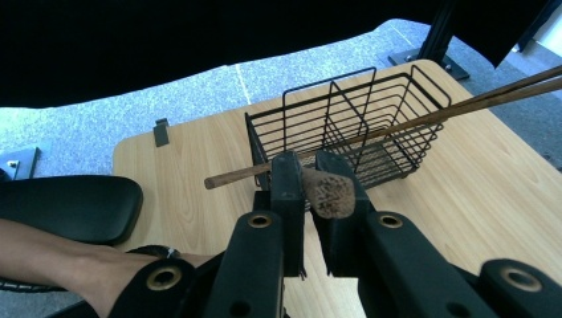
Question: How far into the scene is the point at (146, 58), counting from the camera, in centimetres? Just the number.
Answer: 113.5

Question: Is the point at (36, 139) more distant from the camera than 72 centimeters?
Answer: yes

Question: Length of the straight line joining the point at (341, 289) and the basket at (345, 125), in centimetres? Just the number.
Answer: 25.1

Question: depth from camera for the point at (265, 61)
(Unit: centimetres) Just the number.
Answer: 159.4

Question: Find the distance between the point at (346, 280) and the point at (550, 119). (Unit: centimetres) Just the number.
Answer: 152.7

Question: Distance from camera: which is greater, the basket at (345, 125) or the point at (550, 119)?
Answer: point at (550, 119)

